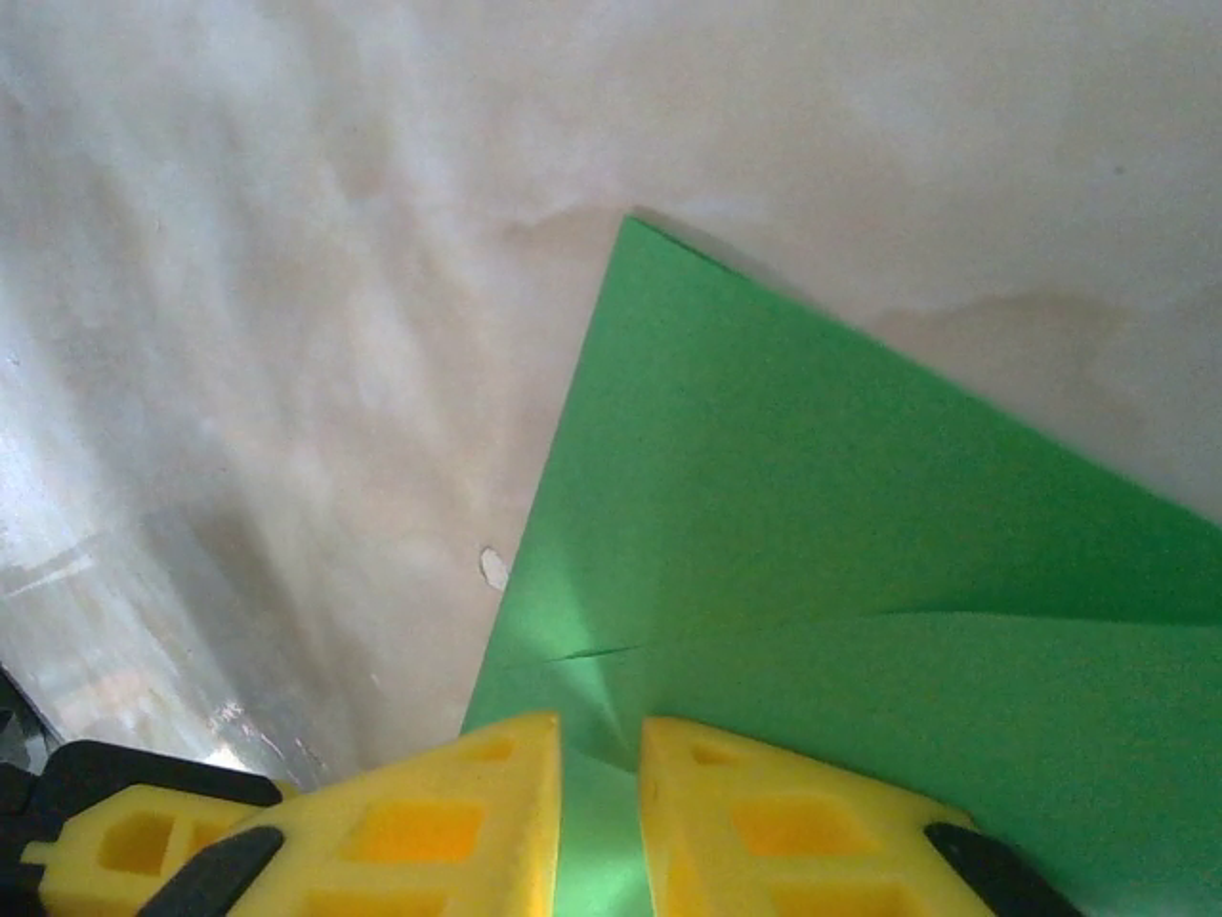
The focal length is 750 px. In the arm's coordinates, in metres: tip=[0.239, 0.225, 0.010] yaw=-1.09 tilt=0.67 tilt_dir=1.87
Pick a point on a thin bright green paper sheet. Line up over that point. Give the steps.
Thin bright green paper sheet: pixel (778, 524)
Going straight down, the gripper lands at: (617, 750)
Gap right in the picture ≈ 0.018 m
Gap up in the picture ≈ 0.035 m
Picture right, in the arm's axes = (cos(yaw), sin(yaw)) = (cos(-1.09), sin(-1.09)) = (0.462, -0.887)
Picture up, in the arm's axes = (-sin(yaw), cos(yaw)) = (0.887, 0.462)
Move = gap right × picture right + gap up × picture up = 0.018 × (0.462, -0.887) + 0.035 × (0.887, 0.462) = (0.039, 0.000) m
New position = tip + move = (0.239, 0.225) + (0.039, 0.000) = (0.278, 0.225) m
Length of the move = √(0.039² + 0.000²) = 0.039 m
Lined up before the move (within 0.02 m)? 0.039 ≥ 0.02, so no
